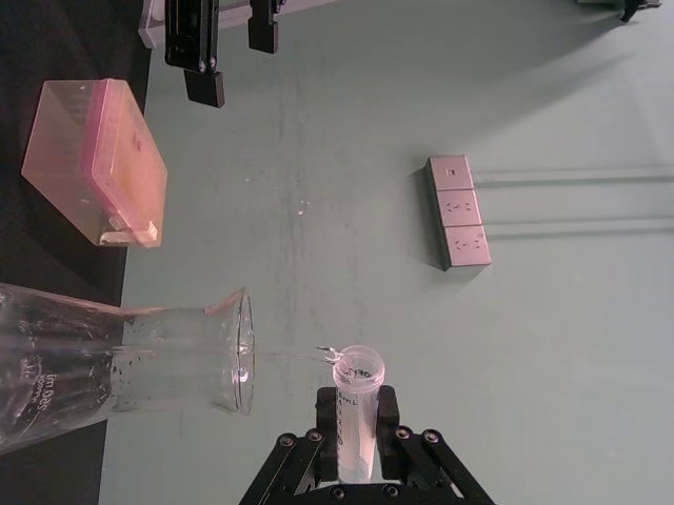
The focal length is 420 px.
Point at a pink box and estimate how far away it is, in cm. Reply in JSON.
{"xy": [95, 162], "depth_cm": 26.5}
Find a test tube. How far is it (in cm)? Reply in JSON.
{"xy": [359, 368], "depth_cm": 14.9}
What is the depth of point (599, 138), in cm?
98.6
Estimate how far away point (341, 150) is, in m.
0.92
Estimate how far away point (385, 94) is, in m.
0.99
